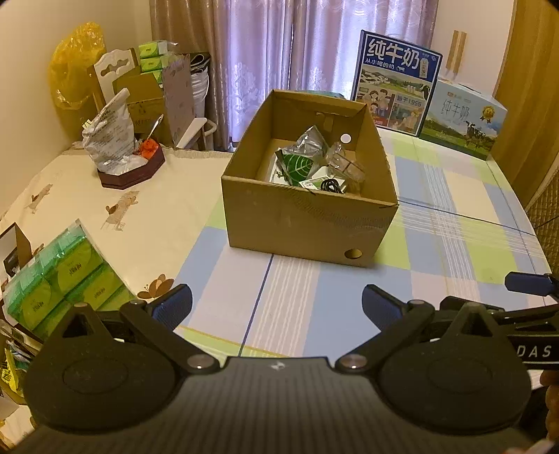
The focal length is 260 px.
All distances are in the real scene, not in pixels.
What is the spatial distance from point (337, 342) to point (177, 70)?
127.0 cm

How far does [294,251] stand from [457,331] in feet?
0.989

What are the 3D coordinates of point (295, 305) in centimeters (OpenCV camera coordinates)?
(2.3, 10.7, 32.4)

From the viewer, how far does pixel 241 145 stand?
34.8cm

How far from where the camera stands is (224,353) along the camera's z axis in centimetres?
27.4

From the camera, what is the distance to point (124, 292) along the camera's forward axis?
20.65 inches

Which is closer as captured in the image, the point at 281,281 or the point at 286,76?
the point at 281,281

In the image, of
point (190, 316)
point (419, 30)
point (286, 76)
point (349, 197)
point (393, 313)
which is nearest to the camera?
point (393, 313)

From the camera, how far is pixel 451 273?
36.2 centimetres

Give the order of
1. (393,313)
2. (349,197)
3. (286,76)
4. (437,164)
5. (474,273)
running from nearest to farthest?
1. (393,313)
2. (349,197)
3. (474,273)
4. (437,164)
5. (286,76)

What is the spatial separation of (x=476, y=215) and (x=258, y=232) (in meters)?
0.488

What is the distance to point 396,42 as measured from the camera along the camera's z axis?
1.627 ft

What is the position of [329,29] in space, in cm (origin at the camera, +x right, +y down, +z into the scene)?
(30.4, -113.3, 120.1)

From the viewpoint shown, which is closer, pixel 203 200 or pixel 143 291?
pixel 143 291

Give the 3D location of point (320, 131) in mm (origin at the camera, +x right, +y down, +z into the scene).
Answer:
(96, -206, 559)

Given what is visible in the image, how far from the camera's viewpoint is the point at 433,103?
58.2 centimetres

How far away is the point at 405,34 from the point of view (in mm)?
1075

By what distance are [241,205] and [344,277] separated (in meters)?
0.174

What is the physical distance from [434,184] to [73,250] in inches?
30.94

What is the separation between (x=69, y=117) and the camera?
3.303 ft

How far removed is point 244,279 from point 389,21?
5.243ft

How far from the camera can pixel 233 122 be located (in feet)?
5.783
